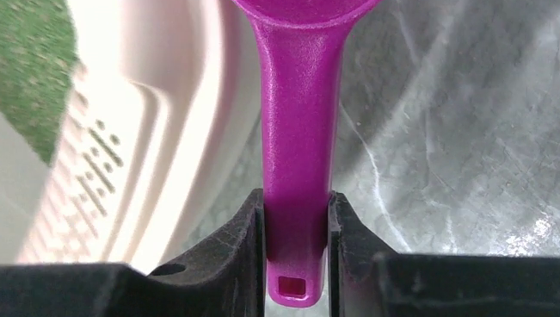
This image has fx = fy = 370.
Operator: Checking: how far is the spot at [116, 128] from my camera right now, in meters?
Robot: 0.138m.
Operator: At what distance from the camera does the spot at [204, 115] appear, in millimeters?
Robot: 127mm.
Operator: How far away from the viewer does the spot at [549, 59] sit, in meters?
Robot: 0.142m.
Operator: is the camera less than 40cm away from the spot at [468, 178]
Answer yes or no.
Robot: Yes.
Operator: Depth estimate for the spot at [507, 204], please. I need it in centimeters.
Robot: 16.3cm.
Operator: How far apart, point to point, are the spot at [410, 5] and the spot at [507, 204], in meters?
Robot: 0.102m.
